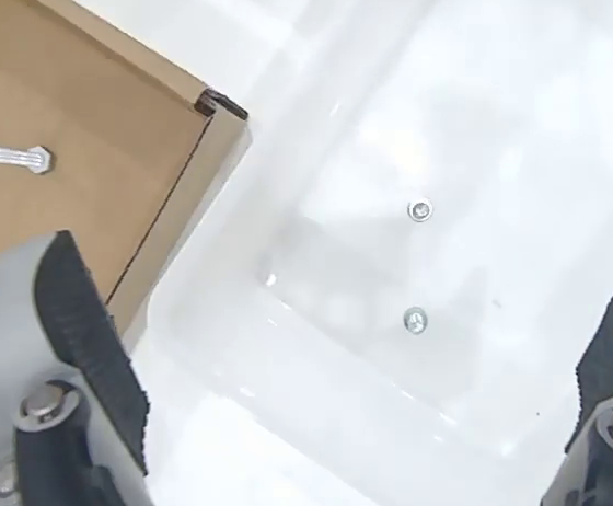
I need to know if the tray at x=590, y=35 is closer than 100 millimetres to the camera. no
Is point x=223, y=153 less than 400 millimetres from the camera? yes
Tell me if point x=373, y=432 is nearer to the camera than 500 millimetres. yes
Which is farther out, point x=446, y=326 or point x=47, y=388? point x=446, y=326
